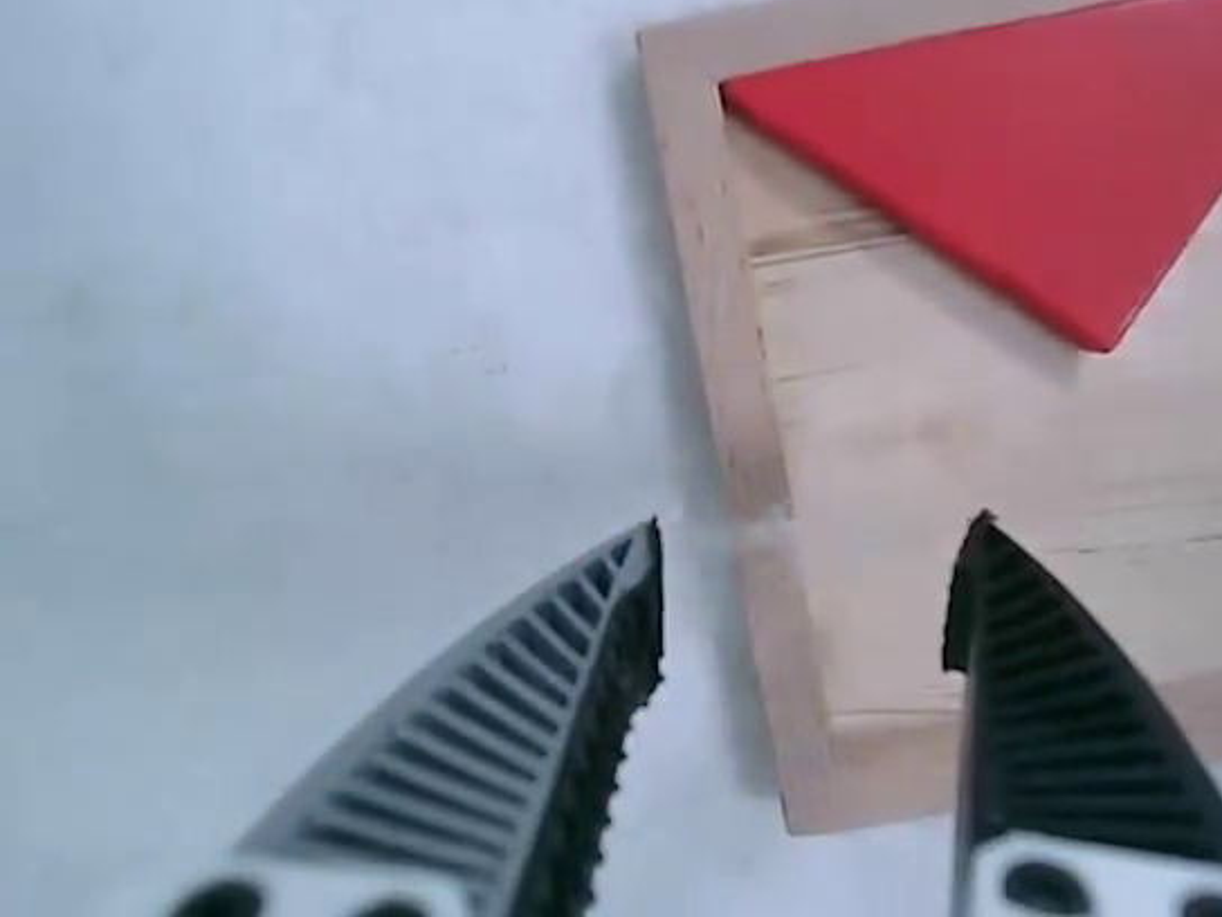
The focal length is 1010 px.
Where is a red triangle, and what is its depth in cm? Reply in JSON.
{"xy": [1054, 142], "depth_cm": 14.6}
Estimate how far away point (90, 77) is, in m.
0.15
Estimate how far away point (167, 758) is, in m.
0.16
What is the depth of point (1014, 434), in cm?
15.4
